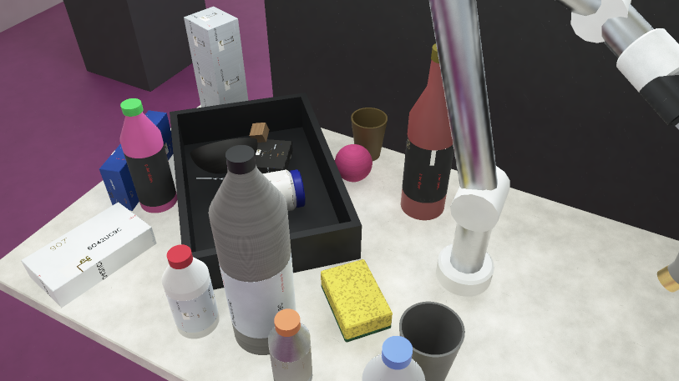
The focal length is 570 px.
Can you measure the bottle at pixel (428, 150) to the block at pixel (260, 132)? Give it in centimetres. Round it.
34
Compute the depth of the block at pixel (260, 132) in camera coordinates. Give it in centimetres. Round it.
106
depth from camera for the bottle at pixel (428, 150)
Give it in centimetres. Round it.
86
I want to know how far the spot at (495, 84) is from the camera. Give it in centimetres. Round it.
117
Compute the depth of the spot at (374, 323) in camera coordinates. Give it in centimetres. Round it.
78
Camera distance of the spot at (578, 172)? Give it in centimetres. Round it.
120
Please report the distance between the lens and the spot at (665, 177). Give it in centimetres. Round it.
112
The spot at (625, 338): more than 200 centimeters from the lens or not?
no
